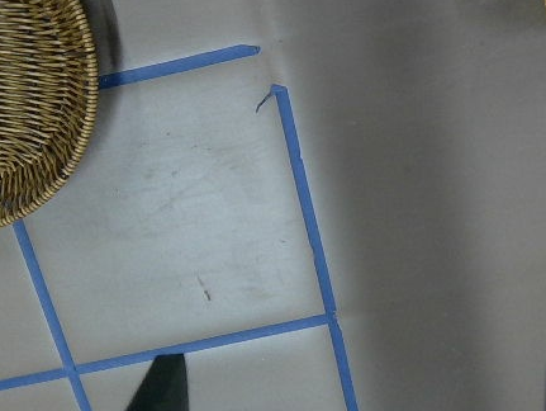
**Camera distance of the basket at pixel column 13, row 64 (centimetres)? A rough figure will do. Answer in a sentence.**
The basket at pixel column 13, row 64 is at a depth of 45 centimetres.

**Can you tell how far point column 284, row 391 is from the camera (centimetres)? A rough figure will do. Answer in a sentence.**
The distance between the lens and point column 284, row 391 is 53 centimetres.

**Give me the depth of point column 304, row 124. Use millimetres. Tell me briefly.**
Point column 304, row 124 is at a depth of 457 millimetres.

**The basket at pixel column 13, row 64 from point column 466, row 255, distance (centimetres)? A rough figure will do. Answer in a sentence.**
The straight-line distance between the basket at pixel column 13, row 64 and point column 466, row 255 is 39 centimetres.

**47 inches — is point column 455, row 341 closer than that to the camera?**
yes

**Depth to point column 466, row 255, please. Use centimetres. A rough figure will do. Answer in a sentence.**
Looking through the camera, point column 466, row 255 is about 48 centimetres away.

